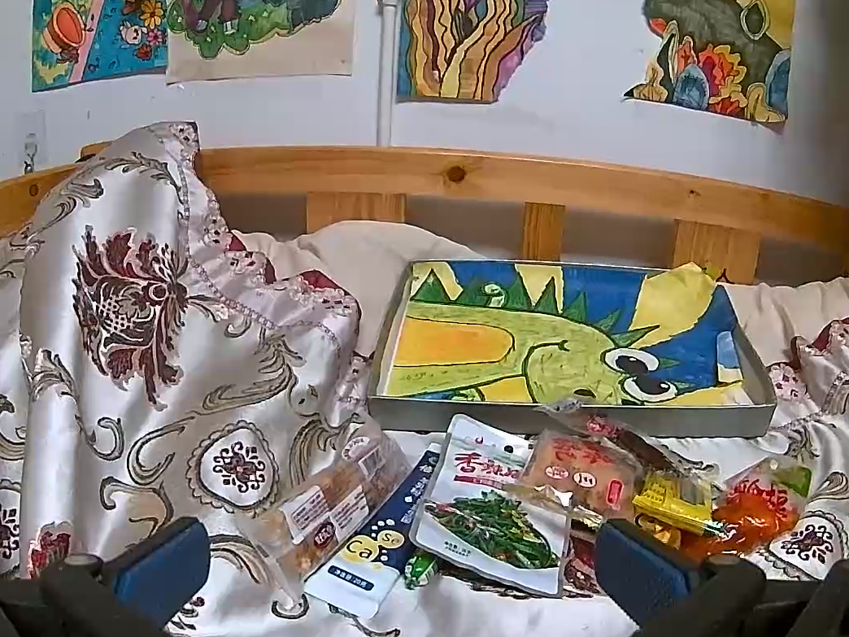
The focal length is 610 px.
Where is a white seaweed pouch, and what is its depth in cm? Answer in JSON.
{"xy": [495, 534], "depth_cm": 35.7}
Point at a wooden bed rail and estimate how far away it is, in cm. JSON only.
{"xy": [721, 222], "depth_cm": 64.2}
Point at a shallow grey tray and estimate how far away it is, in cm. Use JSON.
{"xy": [419, 421], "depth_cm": 49.4}
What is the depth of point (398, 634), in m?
0.303
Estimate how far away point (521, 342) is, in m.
0.595
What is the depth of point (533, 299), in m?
0.652
